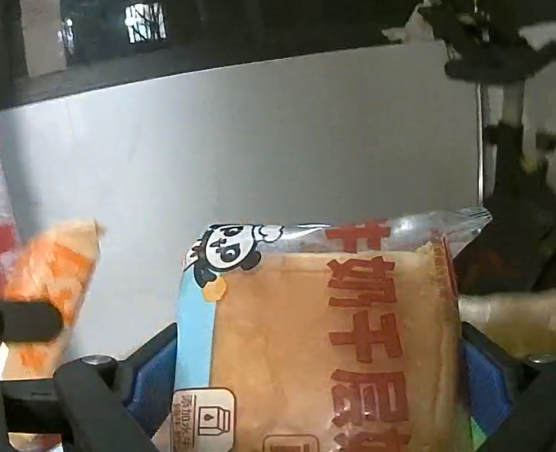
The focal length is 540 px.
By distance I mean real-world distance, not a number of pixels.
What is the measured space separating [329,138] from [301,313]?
1.350 m

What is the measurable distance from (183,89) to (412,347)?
126.3 cm

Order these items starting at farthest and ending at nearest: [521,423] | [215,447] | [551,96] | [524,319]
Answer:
[551,96] → [524,319] → [215,447] → [521,423]

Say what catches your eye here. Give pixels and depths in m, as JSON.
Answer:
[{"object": "bread pack", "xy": [321, 344], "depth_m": 0.108}]

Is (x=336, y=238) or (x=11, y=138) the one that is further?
(x=11, y=138)

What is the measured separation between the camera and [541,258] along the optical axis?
3.608ft

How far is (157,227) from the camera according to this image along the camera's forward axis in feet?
4.279

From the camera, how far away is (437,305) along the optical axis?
4.43 inches

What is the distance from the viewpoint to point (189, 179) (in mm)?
1320

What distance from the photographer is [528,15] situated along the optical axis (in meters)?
1.429

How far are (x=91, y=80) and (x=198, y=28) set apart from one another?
329 millimetres

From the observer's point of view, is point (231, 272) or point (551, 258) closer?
point (231, 272)

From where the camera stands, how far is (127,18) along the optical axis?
134.4 cm

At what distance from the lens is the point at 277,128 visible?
4.542 feet

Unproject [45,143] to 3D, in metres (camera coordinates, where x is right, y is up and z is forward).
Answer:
(-0.540, 0.185, 1.187)

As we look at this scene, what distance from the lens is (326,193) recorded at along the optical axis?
1.447 metres

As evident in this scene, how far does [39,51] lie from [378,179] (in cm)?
97.4

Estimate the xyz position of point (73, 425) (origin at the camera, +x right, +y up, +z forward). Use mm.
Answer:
(-31, -30, 74)
